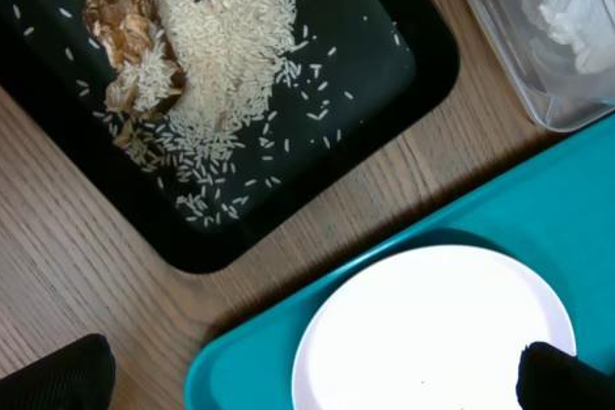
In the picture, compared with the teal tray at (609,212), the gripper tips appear lower.
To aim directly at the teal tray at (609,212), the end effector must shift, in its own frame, down.
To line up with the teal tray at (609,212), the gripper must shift right.
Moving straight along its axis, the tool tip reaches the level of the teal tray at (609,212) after 18 centimetres.
